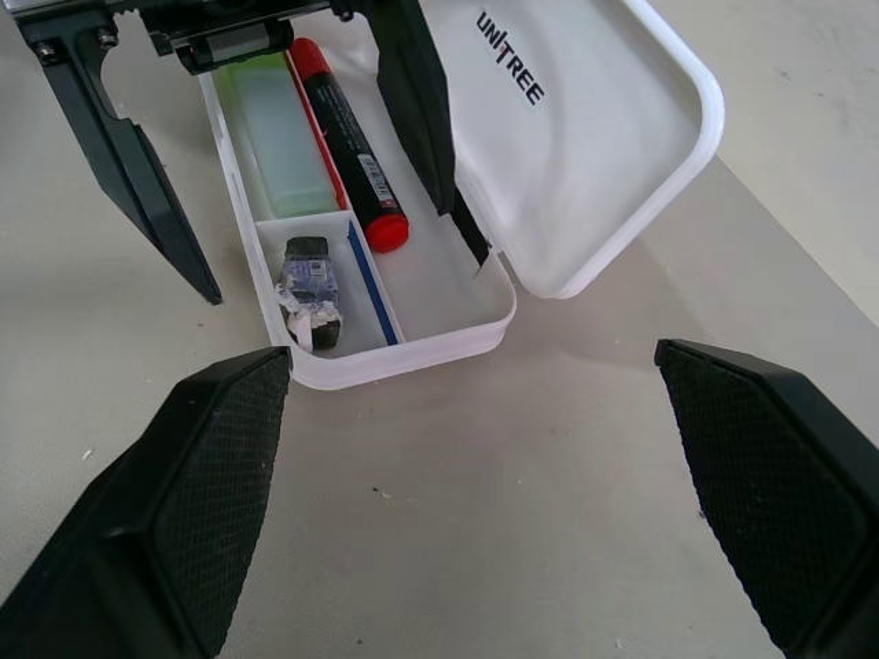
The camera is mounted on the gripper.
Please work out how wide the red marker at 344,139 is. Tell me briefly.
Width-wise, the red marker at 344,139 comes in at 16 millimeters.
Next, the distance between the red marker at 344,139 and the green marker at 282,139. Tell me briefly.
Between the red marker at 344,139 and the green marker at 282,139, the distance is 25 millimeters.
